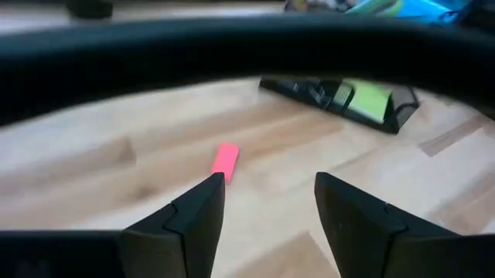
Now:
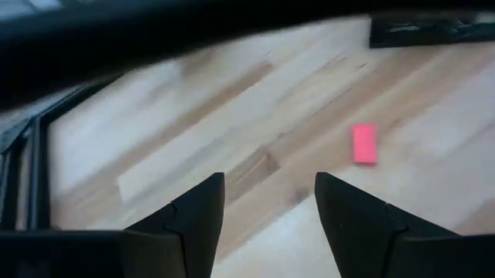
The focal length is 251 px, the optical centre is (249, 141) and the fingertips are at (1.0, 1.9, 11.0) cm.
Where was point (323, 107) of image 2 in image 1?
[199, 121]
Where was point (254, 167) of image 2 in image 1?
[108, 155]
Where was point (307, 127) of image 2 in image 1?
[178, 133]
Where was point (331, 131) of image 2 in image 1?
[198, 143]
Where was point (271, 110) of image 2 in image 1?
[150, 107]
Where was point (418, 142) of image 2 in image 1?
[270, 173]
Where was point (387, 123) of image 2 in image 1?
[249, 152]
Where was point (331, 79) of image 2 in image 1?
[217, 100]
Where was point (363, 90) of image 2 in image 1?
[241, 119]
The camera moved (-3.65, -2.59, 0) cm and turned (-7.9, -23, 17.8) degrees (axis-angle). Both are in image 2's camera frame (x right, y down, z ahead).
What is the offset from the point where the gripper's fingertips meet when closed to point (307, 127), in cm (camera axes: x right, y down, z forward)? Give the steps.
Same point in image 1: (178, 133)
Lens distortion: small
With the camera's turn undone = (178, 133) rotated by (7.9, 23, -17.8) degrees = (275, 105)
Shift in x = 275 - 307 = -32 px
Pixels from centre = 275 - 249 = 26 px
Depth = (focal length · move right - pixels from centre · move ahead) / shift = (251 · (-3.65) - 26 · 0) / (-32) = (-916.15 - 0) / (-32) = -916.15 / (-32) = 28.6 cm
Right of the camera = (x - centre x) · depth / focal length = (307 - 249) · 28.6 / 251 = 6.6 cm
Down from the camera = (y - centre y) · depth / focal length = (127 - 141) · 28.6 / 251 = -1.6 cm
Offset = (right, down, depth) - fingertips = (6.6, -1.6, 28.6) - (1.0, 1.9, 11.0) = (5.6, -3.5, 17.6) cm
Is that point where the fingertips would close? no
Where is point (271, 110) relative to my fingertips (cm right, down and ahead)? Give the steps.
Same point in image 1: (150, 107)
Lens distortion: small
With the camera's turn undone = (150, 107) rotated by (7.9, 23, -17.8) degrees = (243, 90)
Shift in x = 243 - 271 = -28 px
Pixels from centre = 243 - 249 = -6 px
Depth = (focal length · move right - pixels from centre · move ahead) / shift = (251 · (-3.65) - (-6) · 0) / (-28) = (-916.15 - 0) / (-28) = -916.15 / (-28) = 32.7 cm
Right of the camera = (x - centre x) · depth / focal length = (271 - 249) · 32.7 / 251 = 2.9 cm
Down from the camera = (y - centre y) · depth / focal length = (110 - 141) · 32.7 / 251 = -4.0 cm
Offset = (right, down, depth) - fingertips = (2.9, -4.0, 32.7) - (1.0, 1.9, 11.0) = (1.9, -5.9, 21.7) cm
Is that point where the fingertips would close? no
